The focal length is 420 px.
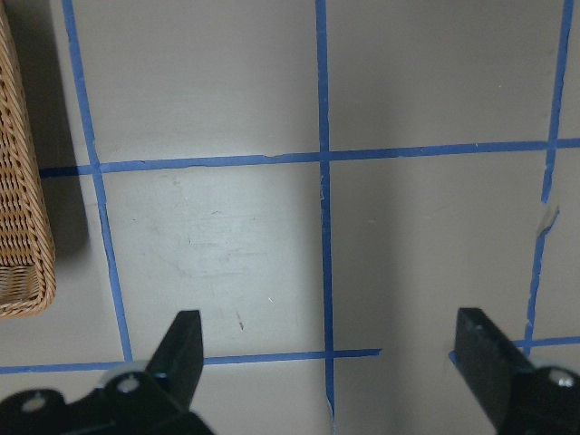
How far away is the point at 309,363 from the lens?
1.634ft

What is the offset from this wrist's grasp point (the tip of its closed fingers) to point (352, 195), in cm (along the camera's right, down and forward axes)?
(4.6, -6.0, 28.4)

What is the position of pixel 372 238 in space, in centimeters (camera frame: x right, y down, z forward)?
(8.1, 2.5, 45.7)

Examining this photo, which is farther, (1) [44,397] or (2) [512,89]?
(2) [512,89]

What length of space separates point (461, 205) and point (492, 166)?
0.165ft

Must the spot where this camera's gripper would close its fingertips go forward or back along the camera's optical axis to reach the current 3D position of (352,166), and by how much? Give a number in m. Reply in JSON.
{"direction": "forward", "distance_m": 0.276}

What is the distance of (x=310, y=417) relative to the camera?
51.9cm

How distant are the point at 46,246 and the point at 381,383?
15.46 inches

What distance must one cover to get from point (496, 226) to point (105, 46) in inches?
17.10

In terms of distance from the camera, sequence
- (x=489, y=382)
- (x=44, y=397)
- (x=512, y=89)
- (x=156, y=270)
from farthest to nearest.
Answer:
(x=156, y=270) > (x=512, y=89) > (x=489, y=382) > (x=44, y=397)

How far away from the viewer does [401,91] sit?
41.6cm

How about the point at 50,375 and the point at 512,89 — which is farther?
the point at 50,375

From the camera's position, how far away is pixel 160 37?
1.297 feet

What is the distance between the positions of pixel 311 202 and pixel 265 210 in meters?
0.05

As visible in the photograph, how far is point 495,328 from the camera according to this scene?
126 mm

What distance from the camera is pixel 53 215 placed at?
0.44 meters

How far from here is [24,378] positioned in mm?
493

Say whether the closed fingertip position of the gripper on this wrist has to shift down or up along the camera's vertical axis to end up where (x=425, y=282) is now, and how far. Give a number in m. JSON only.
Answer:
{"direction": "down", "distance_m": 0.036}

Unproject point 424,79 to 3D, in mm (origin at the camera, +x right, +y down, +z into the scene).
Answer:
(124, -133, 414)

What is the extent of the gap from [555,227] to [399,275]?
177mm

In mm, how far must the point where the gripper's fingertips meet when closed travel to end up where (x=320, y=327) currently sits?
339

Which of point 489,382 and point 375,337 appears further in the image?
point 375,337

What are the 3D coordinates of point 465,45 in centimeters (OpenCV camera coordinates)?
(16.1, -16.4, 40.7)

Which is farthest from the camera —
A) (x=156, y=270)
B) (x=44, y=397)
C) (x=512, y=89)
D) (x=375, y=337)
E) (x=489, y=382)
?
(x=375, y=337)

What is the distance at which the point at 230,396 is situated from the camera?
1.665 ft

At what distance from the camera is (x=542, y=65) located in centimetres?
41.5

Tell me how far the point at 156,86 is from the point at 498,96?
0.34 metres
